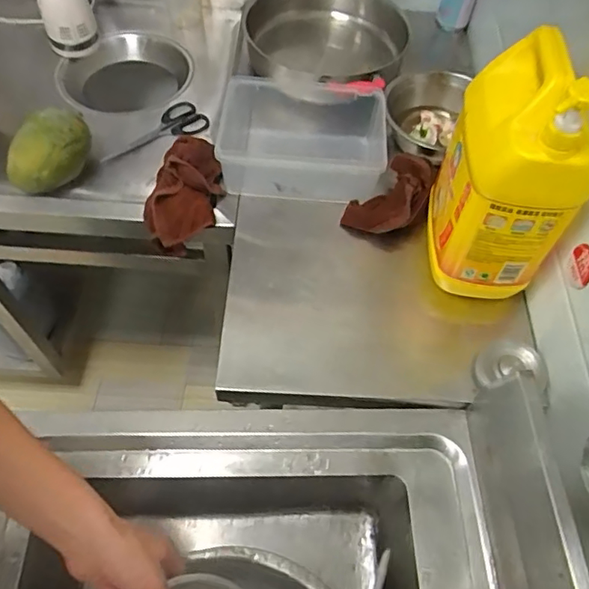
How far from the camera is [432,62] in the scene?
107.4cm

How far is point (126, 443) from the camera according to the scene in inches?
24.26

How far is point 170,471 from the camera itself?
0.60 meters

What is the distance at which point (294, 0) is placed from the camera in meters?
0.95

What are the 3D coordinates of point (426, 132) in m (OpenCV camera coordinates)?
(0.206, -0.254, 0.830)

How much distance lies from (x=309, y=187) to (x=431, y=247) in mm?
194

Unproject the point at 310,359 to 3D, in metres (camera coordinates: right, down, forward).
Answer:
(0.020, 0.078, 0.637)

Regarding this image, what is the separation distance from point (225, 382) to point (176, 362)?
855mm

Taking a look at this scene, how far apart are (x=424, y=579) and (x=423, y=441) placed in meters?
0.14

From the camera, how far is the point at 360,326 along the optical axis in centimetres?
66.3

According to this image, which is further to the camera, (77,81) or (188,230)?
(77,81)

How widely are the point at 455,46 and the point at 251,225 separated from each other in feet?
1.89

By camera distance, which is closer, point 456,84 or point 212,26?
point 456,84

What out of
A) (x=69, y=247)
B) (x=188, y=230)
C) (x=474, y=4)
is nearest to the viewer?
(x=188, y=230)

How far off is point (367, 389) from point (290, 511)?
0.811 ft

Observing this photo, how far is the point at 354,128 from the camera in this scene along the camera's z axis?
846 mm

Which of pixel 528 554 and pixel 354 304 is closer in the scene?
pixel 528 554

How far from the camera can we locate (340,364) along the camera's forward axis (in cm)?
63.1

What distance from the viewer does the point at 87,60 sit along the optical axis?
1008mm

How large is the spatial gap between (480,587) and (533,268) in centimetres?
35.3

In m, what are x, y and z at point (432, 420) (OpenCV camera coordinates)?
(0.167, 0.152, 0.645)

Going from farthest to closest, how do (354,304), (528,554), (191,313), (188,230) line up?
(191,313) → (188,230) → (354,304) → (528,554)

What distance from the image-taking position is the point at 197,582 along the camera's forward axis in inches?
21.69
